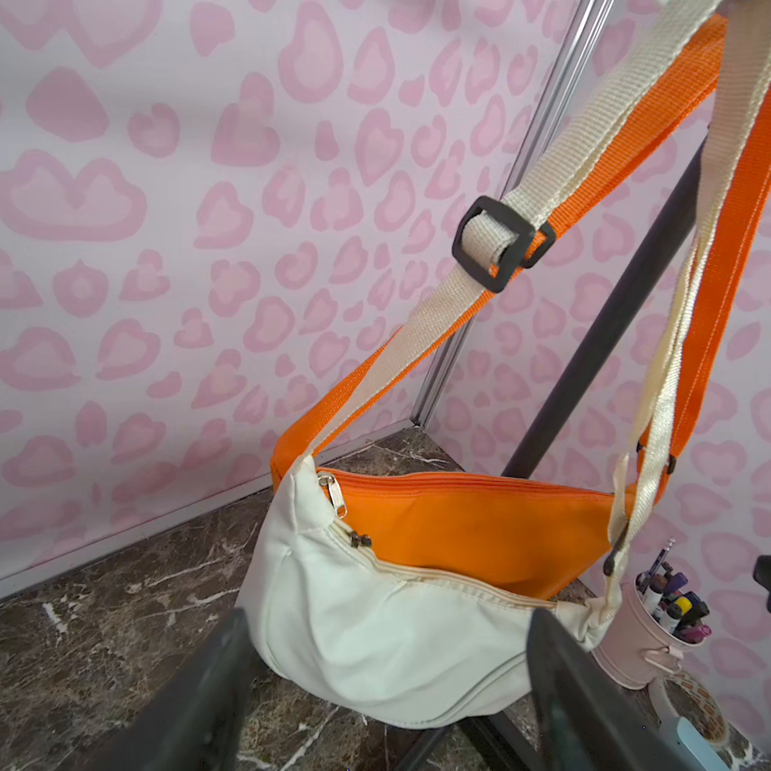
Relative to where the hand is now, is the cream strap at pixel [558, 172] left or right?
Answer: Confirmed: right.
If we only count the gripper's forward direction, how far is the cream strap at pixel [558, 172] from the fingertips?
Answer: Roughly 13 cm ahead of the tips.
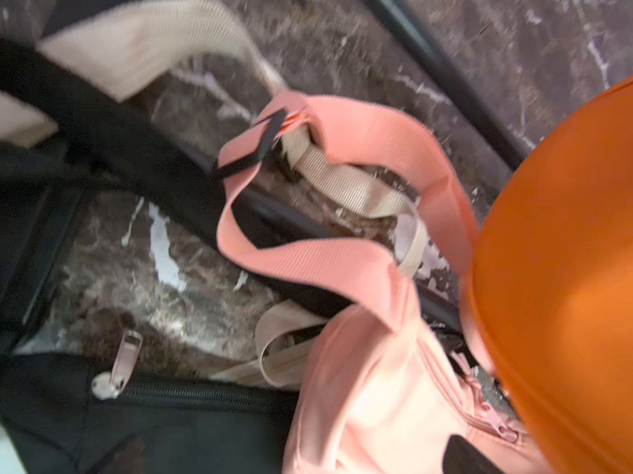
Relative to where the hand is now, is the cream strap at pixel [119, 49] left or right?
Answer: Confirmed: left.
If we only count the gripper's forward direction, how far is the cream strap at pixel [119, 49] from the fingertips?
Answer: Roughly 11 cm ahead of the tips.
